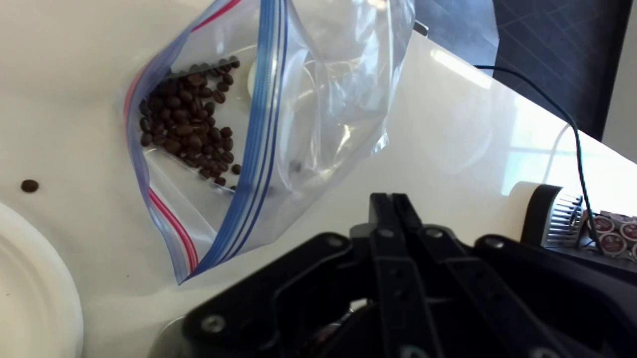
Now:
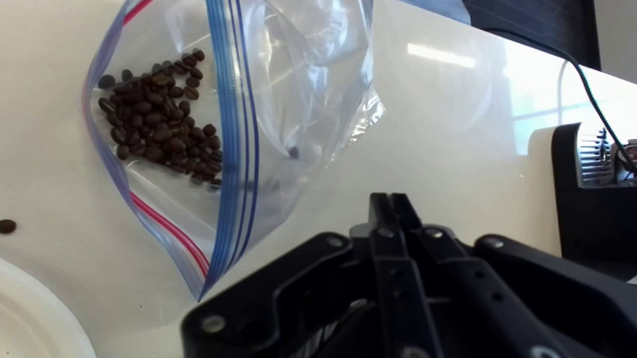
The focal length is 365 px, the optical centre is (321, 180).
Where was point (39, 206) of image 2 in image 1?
[61, 173]
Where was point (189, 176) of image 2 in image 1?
[198, 170]
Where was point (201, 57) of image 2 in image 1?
[236, 65]
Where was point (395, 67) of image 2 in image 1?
[409, 104]
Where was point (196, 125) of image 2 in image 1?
[215, 126]
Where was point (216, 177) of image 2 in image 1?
[221, 175]
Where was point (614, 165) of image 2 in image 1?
[580, 231]
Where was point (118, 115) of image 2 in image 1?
[149, 105]
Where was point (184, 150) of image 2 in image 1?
[199, 147]
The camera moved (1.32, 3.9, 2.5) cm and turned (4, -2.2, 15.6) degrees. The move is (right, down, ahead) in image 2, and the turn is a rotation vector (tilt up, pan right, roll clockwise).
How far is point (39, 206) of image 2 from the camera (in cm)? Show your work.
Match in image 1: (61, 173)
Lens distortion: small
Without the rotation = (61, 173) rotated by (-4, 2.2, -15.6) degrees = (90, 265)
Parallax in y = 265 − 206 = 59 px
Pixels from centre = 265 − 180 = 85 px
Depth = (focal length × move down − pixels from centre × move ahead) / parallax = (365 × 3.9 − 85 × 2.5) / 59 = (1423.5 − 212.5) / 59 = 1211 / 59 = 20.5 cm
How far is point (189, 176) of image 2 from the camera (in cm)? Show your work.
Match in image 1: (198, 170)
Lens distortion: small
Without the rotation = (198, 170) rotated by (-4, 2.2, -15.6) degrees = (218, 226)
Parallax in y = 226 − 176 = 50 px
Pixels from centre = 226 − 180 = 46 px
Depth = (focal length × move down − pixels from centre × move ahead) / parallax = (365 × 3.9 − 46 × 2.5) / 50 = (1423.5 − 115) / 50 = 1308.5 / 50 = 26.2 cm
